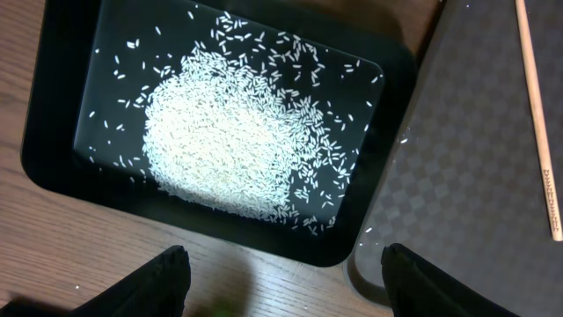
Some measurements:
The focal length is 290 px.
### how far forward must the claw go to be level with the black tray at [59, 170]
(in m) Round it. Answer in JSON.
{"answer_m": 0.14}

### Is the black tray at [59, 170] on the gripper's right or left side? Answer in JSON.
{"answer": "left"}

